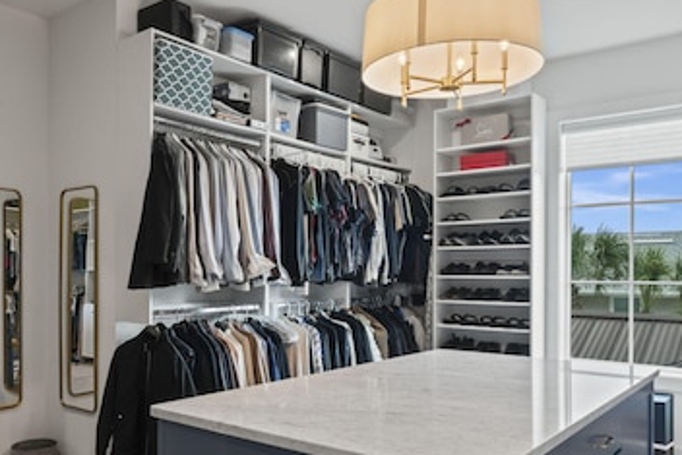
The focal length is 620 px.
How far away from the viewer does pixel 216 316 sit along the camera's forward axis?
382 cm

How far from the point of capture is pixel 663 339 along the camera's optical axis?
4.55m

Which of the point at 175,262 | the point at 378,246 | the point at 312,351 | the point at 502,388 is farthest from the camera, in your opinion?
the point at 378,246

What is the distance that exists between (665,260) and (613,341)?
67cm

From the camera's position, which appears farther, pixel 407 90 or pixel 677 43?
pixel 677 43

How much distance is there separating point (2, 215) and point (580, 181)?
3.97 m

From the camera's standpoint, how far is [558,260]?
4.85 meters

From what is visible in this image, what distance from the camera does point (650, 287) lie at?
4.60 metres

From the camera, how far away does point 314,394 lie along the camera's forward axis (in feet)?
6.05

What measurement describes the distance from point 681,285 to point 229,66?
3.35 m

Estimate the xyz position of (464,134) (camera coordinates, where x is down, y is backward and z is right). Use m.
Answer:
(-0.70, -5.04, 0.93)

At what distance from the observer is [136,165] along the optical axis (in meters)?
3.25

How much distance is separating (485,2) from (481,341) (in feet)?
11.3

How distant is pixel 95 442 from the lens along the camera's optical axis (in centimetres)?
325

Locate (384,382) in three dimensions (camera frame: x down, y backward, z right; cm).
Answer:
(53, -211, 14)

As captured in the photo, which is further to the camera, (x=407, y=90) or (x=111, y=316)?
(x=111, y=316)

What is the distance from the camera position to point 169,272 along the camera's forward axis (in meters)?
3.08

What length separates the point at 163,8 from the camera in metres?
3.38

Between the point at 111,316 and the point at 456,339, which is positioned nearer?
the point at 111,316

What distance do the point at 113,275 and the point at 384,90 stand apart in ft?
5.98

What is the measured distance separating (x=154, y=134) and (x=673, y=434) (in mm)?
3794

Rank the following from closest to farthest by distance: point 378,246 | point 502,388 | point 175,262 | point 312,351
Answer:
point 502,388 → point 175,262 → point 312,351 → point 378,246

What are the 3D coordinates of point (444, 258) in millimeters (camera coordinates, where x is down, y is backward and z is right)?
(263, -5134, 814)
